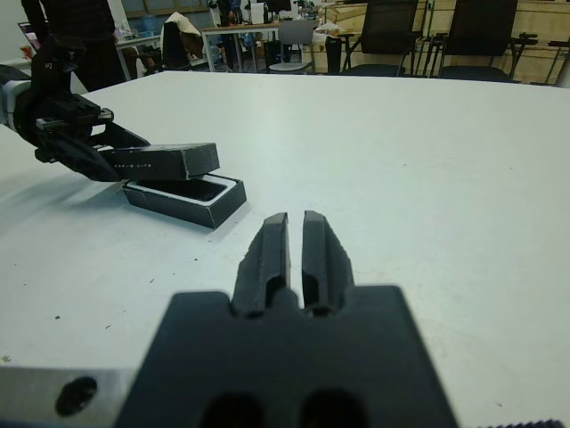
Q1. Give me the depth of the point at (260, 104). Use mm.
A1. Roughly 502 mm from the viewpoint.

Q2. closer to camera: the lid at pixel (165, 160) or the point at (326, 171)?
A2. The lid at pixel (165, 160) is closer.

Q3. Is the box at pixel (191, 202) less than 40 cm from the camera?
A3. yes

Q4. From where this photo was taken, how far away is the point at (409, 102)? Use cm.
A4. About 44.8 cm from the camera.

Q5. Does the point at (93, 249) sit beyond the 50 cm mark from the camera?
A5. no

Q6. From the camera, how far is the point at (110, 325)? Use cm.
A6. Approximately 16.2 cm.

